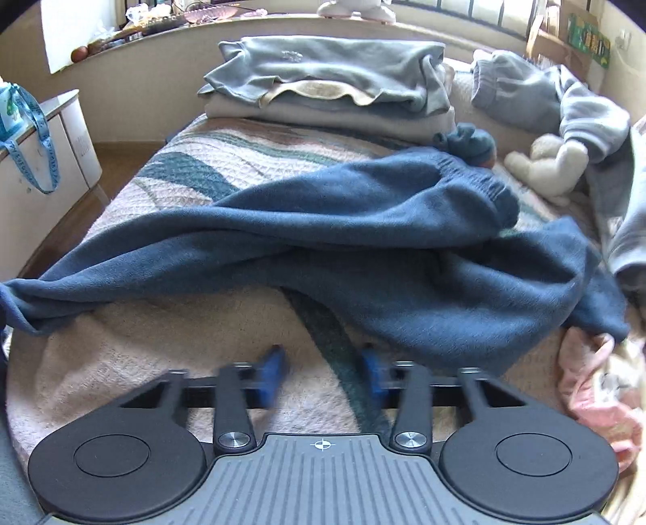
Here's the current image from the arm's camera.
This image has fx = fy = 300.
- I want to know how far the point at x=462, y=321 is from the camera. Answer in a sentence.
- The point at x=462, y=321 appears at a camera distance of 15.1 centimetres.
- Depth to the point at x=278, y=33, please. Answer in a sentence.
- Relative to the camera, the point at x=278, y=33 sits at a depth of 58.1 centimetres.
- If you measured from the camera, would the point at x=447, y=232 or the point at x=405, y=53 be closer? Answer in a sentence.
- Looking at the point at x=447, y=232 and the point at x=405, y=53, the camera sits closer to the point at x=447, y=232.
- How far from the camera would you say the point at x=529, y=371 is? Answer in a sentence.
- From the viewpoint of this photo, the point at x=529, y=371 is 15.8 centimetres away.
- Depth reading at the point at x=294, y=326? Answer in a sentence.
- The estimated depth of the point at x=294, y=326 from the camera is 16.6 centimetres.
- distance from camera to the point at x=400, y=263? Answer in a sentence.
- From the lens, the point at x=400, y=263 is about 17.6 centimetres away.
